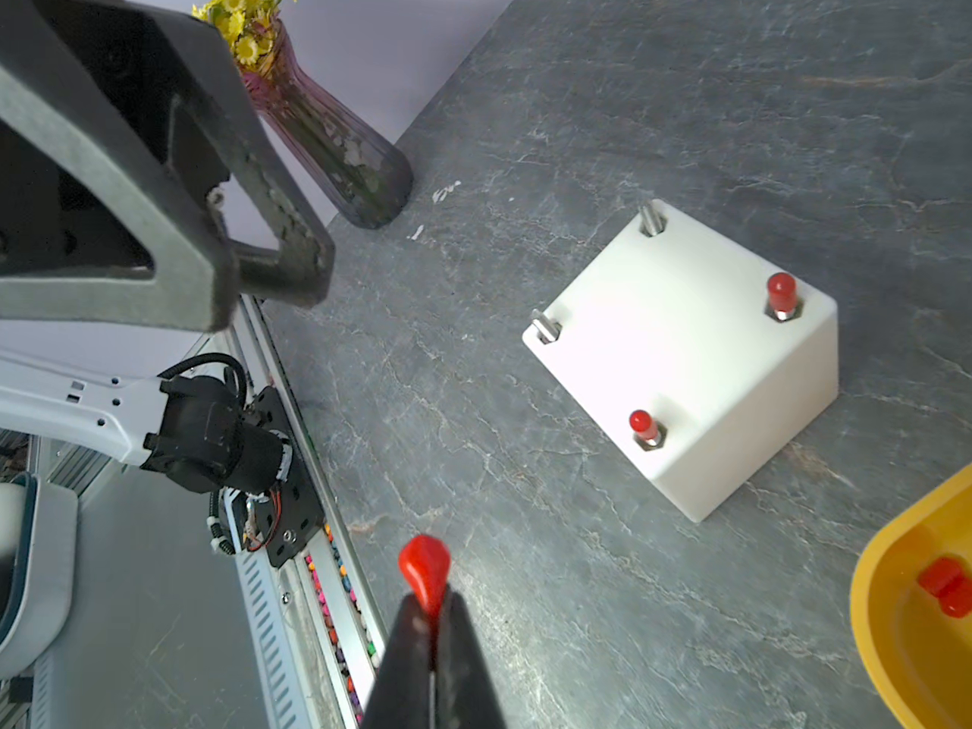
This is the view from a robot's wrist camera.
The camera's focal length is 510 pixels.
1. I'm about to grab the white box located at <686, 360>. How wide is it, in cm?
roughly 14.3 cm
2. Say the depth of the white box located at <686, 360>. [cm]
roughly 24.5 cm
